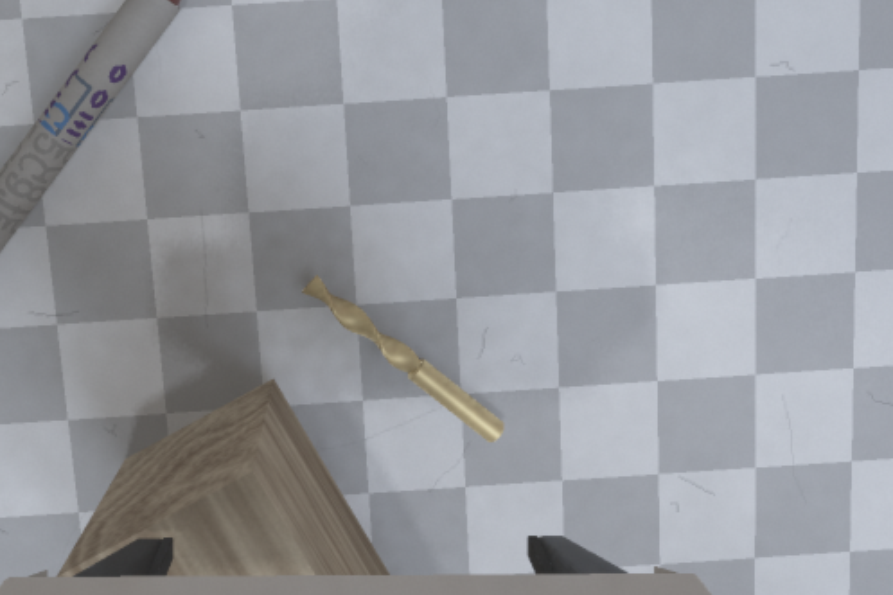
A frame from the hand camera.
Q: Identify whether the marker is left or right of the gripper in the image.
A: left
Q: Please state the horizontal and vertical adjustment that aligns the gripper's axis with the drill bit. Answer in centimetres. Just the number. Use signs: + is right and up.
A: +2, +2
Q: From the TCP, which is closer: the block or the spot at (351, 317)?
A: block
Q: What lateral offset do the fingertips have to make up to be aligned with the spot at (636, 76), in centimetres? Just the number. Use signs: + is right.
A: +7
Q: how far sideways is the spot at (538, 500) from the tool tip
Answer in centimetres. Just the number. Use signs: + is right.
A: +5
